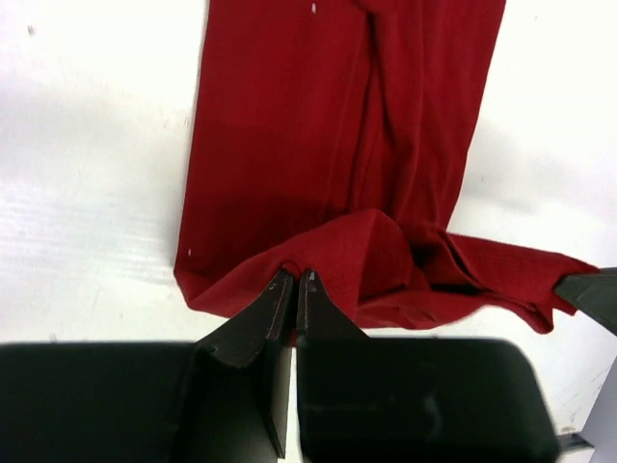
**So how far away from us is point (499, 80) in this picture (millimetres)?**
333 mm

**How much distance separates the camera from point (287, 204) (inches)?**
10.8 in

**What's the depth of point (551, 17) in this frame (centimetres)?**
34.5 cm

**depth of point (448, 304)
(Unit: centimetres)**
26.2 cm

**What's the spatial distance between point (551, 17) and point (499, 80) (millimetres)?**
83 mm

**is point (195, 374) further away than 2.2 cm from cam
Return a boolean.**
True

